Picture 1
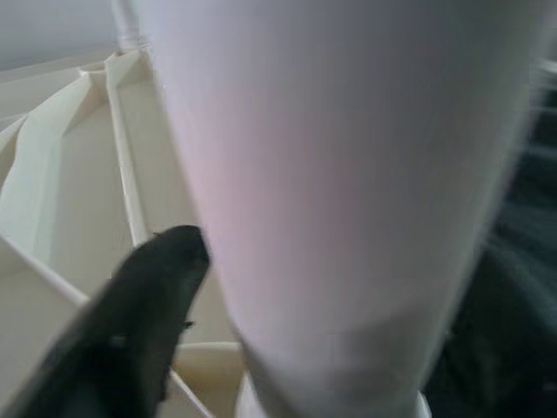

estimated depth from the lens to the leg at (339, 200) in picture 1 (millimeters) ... 46
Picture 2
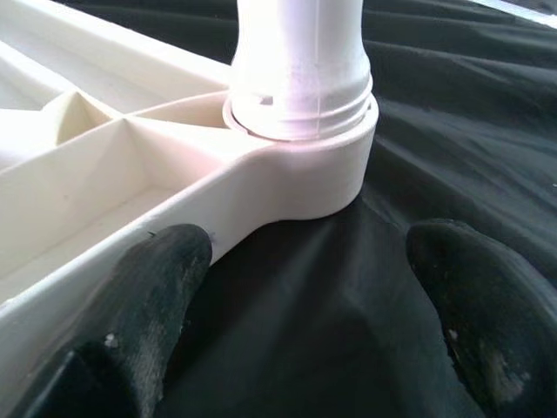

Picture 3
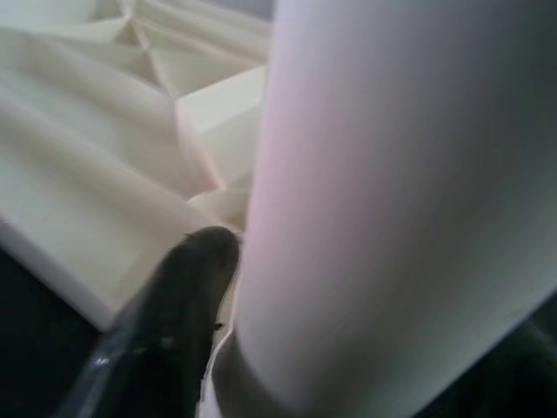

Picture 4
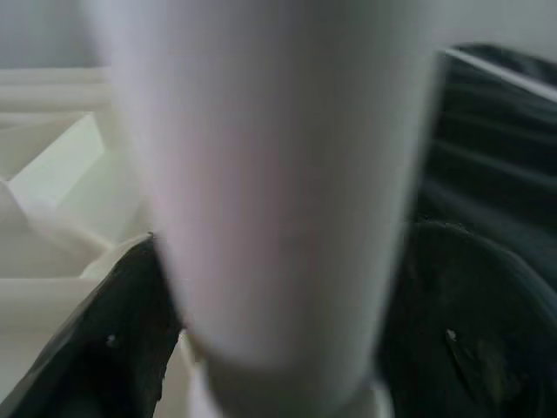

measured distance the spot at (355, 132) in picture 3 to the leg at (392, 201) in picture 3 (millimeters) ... 10
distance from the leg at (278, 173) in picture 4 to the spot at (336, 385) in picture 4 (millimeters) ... 41
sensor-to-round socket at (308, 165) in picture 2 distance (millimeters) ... 123
